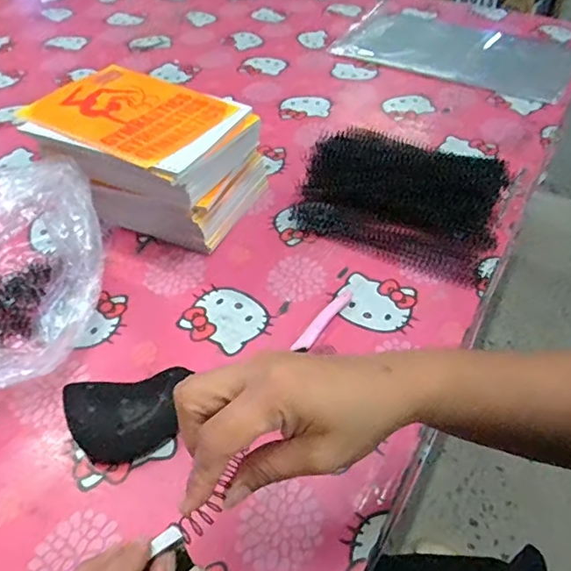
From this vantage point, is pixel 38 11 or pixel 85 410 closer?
pixel 85 410

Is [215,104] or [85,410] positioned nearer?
[85,410]

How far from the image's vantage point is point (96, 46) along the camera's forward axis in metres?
1.01

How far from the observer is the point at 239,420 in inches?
9.48

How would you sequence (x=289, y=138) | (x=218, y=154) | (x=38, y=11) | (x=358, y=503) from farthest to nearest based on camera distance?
1. (x=38, y=11)
2. (x=289, y=138)
3. (x=218, y=154)
4. (x=358, y=503)

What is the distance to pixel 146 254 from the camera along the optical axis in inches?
23.42

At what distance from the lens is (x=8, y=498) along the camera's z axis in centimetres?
40.9

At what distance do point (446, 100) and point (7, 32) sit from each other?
847 mm

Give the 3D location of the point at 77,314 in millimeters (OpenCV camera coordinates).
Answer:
(-181, 26, 469)

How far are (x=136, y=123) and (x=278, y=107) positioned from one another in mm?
309

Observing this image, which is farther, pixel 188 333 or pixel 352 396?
pixel 188 333

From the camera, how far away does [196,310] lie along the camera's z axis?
0.54m

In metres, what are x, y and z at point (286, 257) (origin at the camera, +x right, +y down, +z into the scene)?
(0.001, -0.031, 0.589)

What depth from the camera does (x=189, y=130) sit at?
55.5 centimetres

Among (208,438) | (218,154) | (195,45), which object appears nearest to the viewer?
(208,438)

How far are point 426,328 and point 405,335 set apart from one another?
23mm

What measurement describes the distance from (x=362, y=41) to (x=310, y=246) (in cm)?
57.3

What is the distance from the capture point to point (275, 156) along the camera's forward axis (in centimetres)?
72.8

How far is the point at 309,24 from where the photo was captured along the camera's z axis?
41.37 inches

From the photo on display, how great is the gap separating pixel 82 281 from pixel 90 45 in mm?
728

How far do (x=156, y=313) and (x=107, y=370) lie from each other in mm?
78

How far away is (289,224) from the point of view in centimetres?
62.6

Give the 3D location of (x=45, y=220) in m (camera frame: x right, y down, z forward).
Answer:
(-0.213, -0.057, 0.480)
